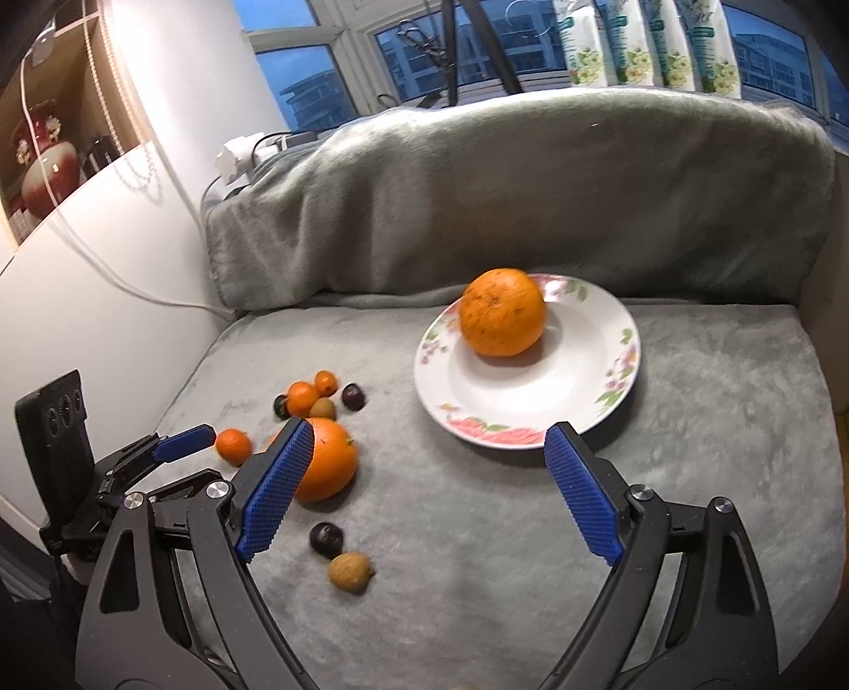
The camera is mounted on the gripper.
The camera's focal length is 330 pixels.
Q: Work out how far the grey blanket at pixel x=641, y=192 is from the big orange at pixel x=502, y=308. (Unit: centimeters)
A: Approx. 15.5 centimeters.
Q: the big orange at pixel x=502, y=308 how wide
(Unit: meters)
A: Approx. 0.069 meters.
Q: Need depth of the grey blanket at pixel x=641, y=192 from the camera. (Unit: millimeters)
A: Approx. 205 millimeters.
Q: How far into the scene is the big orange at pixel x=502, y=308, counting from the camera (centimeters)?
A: Approx. 24.0 centimeters.
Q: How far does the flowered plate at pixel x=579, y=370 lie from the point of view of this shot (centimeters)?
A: Approx. 23.4 centimeters.
